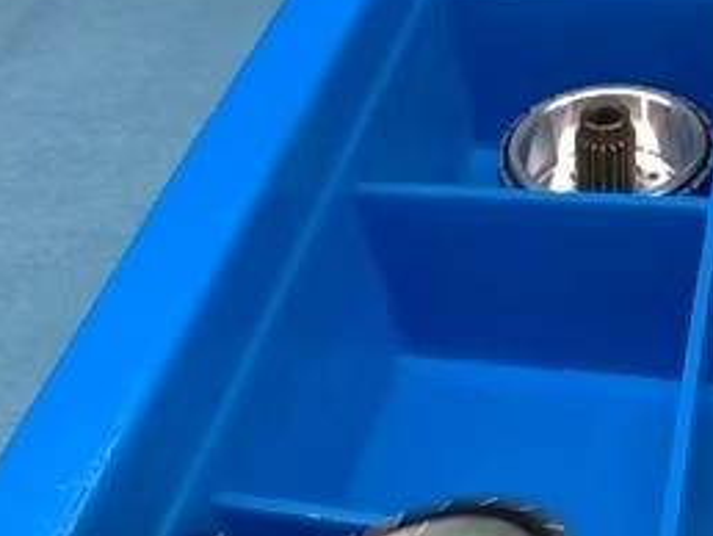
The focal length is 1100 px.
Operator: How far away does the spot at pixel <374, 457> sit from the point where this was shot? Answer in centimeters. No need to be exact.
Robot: Around 17cm.
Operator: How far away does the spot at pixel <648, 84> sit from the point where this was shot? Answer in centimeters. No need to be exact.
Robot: Around 20cm.
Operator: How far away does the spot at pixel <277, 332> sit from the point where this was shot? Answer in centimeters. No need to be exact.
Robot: Around 14cm.
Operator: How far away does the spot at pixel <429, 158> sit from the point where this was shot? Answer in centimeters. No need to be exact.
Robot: Around 19cm.
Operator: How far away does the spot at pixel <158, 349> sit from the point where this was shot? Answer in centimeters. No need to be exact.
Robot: Around 12cm.
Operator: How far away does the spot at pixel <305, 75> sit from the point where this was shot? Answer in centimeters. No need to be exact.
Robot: Around 15cm.
